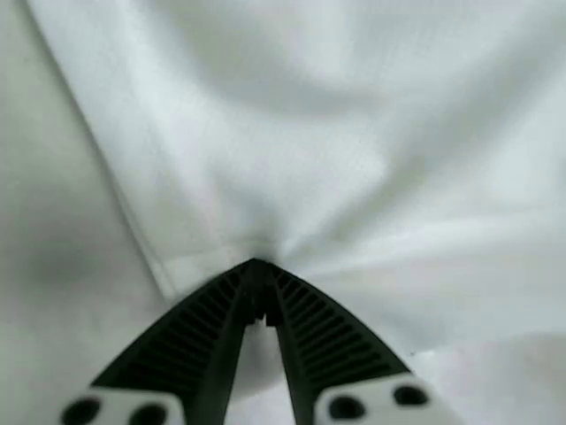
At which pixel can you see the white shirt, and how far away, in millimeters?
[292, 151], 115 millimeters

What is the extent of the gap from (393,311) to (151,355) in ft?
0.246

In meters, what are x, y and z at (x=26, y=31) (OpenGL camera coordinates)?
(-0.060, 0.042, -0.093)

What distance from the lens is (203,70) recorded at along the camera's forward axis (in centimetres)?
10.3

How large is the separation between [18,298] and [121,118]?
0.064 meters

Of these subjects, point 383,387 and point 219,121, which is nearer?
point 383,387

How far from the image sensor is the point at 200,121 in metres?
0.109

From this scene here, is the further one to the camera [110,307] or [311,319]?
[110,307]

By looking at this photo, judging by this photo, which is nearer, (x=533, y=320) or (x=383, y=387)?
(x=383, y=387)

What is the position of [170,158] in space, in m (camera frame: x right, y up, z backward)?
(-0.031, 0.015, -0.110)

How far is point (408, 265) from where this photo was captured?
0.129 metres

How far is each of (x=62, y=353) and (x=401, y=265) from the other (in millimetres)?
112

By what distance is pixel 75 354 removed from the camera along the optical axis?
5.04 inches

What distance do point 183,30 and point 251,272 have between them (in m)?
0.067

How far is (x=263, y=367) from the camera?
134mm

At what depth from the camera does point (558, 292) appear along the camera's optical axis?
4.87 inches

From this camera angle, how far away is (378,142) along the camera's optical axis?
11.6cm

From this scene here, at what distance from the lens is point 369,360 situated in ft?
0.279
